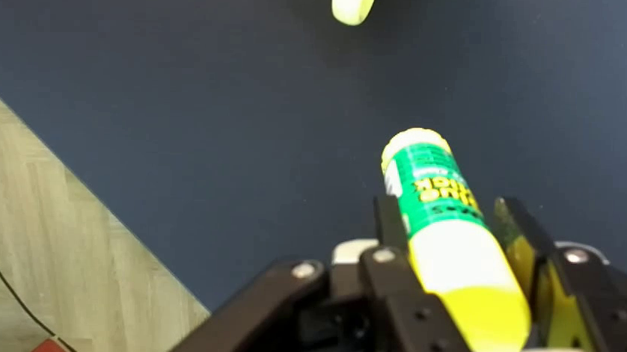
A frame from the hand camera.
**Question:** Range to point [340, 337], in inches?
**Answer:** Depth: 5 in.

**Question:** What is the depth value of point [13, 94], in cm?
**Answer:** Estimated at 43 cm.

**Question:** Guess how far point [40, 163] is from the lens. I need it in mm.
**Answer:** Close to 1349 mm.

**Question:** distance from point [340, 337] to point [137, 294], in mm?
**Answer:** It's about 1363 mm.

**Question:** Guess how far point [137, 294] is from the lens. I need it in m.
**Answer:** The depth is 1.39 m.

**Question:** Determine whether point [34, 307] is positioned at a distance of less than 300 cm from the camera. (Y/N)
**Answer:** Y

